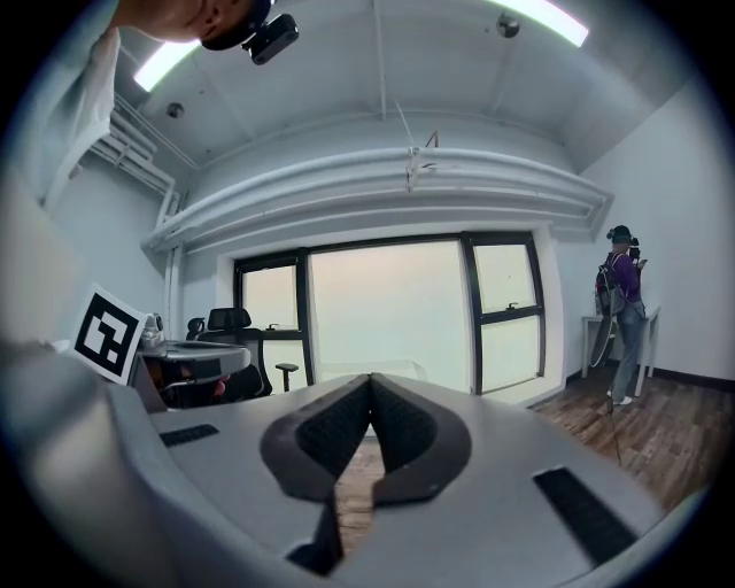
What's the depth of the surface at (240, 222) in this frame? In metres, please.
I'd say 1.428 metres.
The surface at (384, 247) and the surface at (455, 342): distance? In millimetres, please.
1222 millimetres
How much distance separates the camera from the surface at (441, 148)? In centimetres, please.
That's 88.1 centimetres.
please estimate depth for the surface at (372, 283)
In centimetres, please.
Somewhere near 172.7 centimetres.
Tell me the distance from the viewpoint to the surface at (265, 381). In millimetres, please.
1209 millimetres, roughly.
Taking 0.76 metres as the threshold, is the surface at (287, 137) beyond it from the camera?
Yep.
